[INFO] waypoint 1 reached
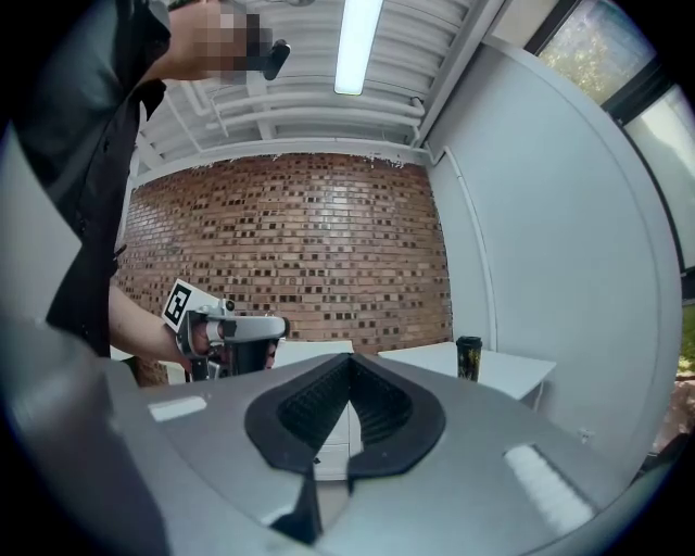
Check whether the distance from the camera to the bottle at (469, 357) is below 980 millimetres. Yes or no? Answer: Yes.
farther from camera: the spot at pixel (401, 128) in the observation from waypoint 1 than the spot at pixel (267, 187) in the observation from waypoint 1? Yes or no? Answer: Yes.
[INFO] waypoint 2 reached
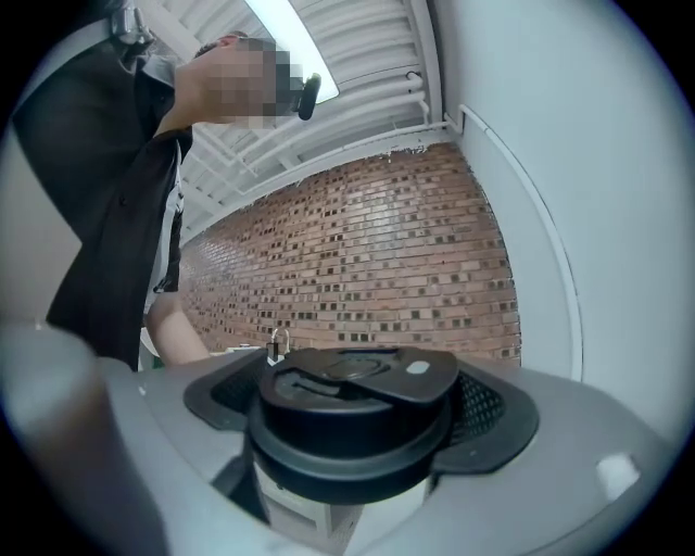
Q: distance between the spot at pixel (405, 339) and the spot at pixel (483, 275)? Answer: ~543 millimetres.
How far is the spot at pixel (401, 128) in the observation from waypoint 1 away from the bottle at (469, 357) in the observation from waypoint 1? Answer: ~2171 millimetres.
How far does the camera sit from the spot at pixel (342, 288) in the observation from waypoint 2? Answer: ~1013 millimetres.
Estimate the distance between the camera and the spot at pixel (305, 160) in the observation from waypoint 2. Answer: ~1757 millimetres.
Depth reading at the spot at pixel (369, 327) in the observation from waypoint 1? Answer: ~1095 millimetres.
